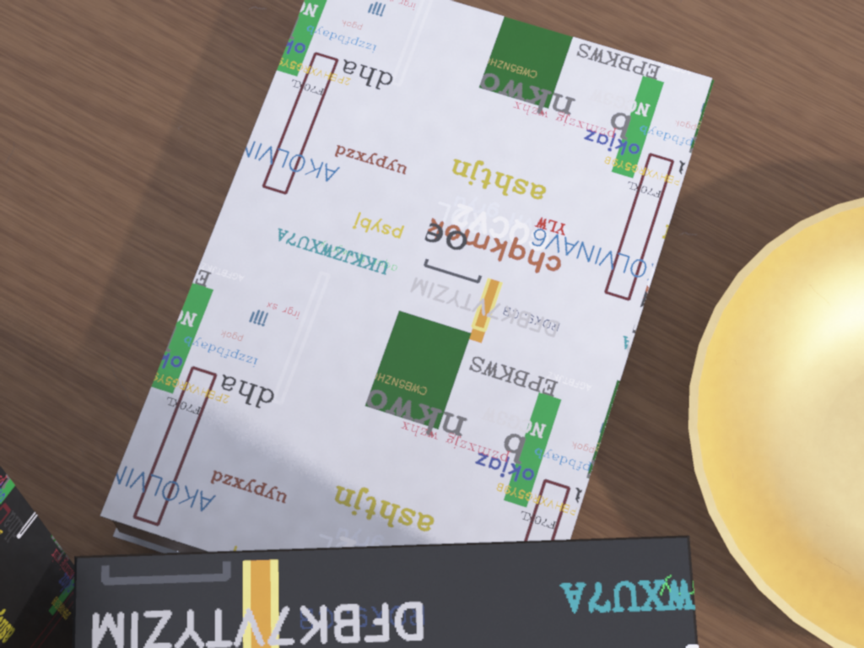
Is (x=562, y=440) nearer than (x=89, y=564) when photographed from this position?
No

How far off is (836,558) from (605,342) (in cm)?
10.9

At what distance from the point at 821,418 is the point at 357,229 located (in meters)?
0.178

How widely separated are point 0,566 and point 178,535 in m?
0.205

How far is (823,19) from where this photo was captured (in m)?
0.767

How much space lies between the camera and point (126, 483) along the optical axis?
2.206 ft

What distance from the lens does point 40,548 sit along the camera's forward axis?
0.482 metres

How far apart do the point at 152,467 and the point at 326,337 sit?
0.075 meters

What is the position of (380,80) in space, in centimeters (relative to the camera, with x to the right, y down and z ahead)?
(-1.8, -8.8, 72.3)

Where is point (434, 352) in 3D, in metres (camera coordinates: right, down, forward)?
(0.001, 0.010, 0.689)

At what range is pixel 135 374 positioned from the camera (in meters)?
0.718

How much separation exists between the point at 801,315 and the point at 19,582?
33.2 centimetres

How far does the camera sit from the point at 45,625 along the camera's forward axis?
20.62 inches

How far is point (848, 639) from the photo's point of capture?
65.6 centimetres

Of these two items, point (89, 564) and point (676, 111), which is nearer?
point (89, 564)

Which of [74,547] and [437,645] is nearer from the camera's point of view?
[437,645]

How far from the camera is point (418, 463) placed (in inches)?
26.59

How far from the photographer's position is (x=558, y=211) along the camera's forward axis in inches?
27.81

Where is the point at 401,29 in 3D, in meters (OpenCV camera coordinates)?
(-0.011, -0.107, 0.730)

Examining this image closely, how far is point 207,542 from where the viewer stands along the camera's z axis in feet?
2.185

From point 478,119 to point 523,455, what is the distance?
0.413ft
